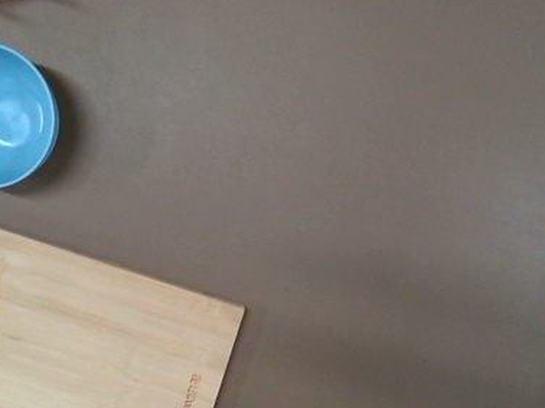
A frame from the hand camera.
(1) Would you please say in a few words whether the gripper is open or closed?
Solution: Can't tell, no gripper is visible.
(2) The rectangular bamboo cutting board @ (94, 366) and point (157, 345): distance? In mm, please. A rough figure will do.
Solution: 73 mm.
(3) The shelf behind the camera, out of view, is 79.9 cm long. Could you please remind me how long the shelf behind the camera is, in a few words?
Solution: 79.9 cm long.
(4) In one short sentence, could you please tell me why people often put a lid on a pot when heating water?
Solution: A lid keeps heat in, so the water boils sooner.
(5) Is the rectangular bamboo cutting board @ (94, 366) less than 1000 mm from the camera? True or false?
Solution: True.
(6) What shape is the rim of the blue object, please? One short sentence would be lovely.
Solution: The part of its rim in view is curved, as if it were round.
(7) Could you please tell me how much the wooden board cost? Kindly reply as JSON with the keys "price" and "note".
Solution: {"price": null, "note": "Sorry, the price can't be told from the photo."}
